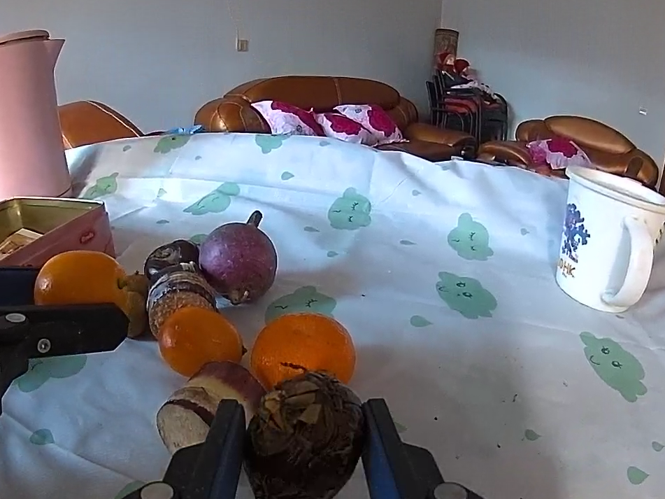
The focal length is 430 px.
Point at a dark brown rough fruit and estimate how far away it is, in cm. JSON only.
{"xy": [303, 448], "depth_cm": 10.0}
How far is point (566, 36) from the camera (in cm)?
288.1
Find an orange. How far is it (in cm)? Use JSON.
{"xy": [303, 341], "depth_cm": 18.4}
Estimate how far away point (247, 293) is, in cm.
25.9
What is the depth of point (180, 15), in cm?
229.1
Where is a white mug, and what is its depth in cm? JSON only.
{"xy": [614, 225], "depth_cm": 24.4}
